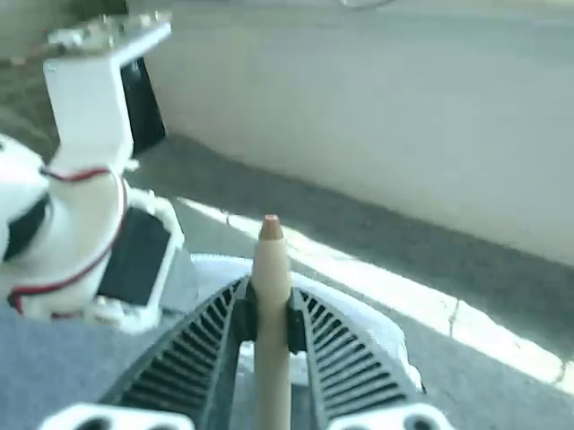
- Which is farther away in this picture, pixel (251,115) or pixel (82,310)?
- pixel (251,115)
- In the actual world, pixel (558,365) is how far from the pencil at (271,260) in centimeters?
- 35.2 centimeters
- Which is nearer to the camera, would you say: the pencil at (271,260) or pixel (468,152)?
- the pencil at (271,260)
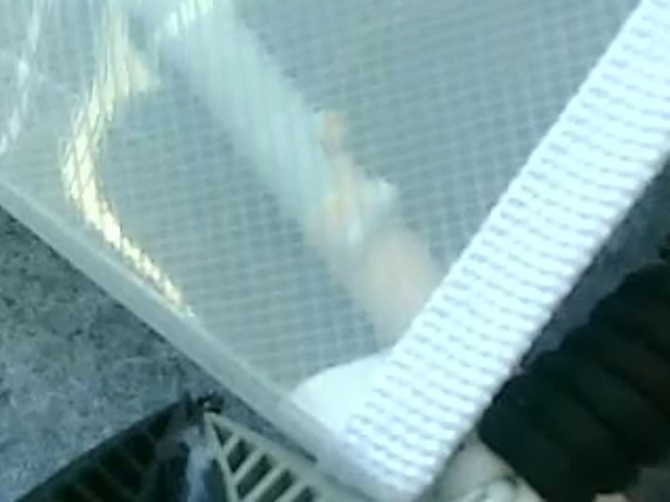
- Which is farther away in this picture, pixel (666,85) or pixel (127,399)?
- pixel (127,399)
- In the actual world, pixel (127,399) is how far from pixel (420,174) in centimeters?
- 5.4 centimeters
